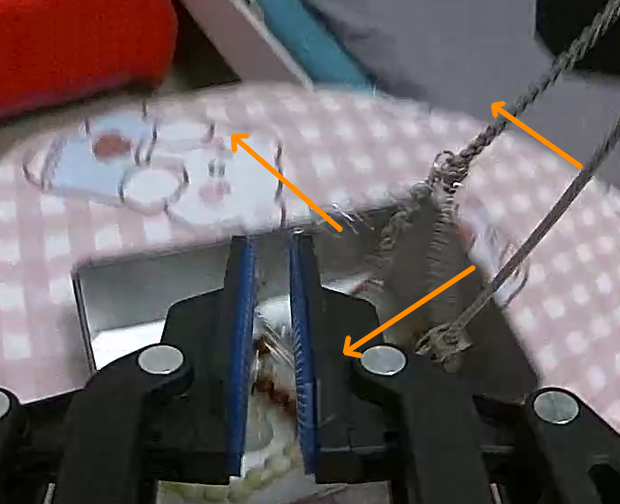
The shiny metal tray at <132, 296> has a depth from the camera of 20 centimetres.
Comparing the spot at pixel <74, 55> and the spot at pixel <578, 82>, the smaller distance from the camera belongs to the spot at pixel <578, 82>.
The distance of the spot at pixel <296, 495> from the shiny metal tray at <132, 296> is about 10 centimetres.
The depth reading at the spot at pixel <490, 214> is 32 centimetres.
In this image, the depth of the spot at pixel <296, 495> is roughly 21 centimetres.
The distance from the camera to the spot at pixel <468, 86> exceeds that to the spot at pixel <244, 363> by 65 centimetres.
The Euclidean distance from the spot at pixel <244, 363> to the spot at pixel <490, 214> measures 26 centimetres.
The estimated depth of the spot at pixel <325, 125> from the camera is 32 centimetres.
